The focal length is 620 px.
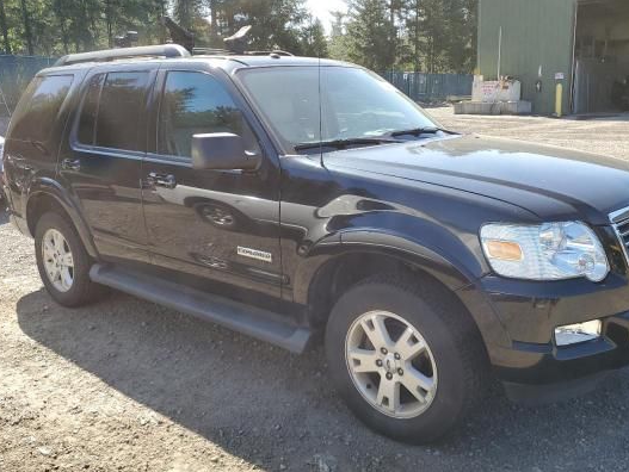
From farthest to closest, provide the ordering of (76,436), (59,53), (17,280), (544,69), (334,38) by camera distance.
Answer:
(334,38) → (59,53) → (544,69) → (17,280) → (76,436)

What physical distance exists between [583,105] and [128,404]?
28298 millimetres

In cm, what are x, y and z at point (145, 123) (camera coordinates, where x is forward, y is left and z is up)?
(408, 110, 73)

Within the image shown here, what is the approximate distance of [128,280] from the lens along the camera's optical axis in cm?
437

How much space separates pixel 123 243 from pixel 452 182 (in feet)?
8.21

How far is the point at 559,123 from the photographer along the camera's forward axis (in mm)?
21318

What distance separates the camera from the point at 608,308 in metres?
2.57

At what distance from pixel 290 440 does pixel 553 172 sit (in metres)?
1.86

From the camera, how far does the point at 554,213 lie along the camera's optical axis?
2.55 metres

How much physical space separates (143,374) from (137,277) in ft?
2.55

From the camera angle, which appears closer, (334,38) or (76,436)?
(76,436)

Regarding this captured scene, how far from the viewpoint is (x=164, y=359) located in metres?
4.09

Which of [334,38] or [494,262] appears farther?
[334,38]

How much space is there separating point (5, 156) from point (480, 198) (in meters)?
4.34

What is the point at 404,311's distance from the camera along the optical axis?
2.81m

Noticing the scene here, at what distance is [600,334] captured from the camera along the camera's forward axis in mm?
2595

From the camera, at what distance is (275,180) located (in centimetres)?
326

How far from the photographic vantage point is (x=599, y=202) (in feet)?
8.83

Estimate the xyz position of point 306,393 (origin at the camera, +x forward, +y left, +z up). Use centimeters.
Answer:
(357, 5, -91)

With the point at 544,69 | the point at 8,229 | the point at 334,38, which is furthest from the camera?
the point at 334,38

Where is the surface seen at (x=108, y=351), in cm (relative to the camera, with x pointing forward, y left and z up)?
(425, 140, -78)

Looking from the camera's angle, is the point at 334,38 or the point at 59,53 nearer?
the point at 59,53

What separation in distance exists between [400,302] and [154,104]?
2.19 m
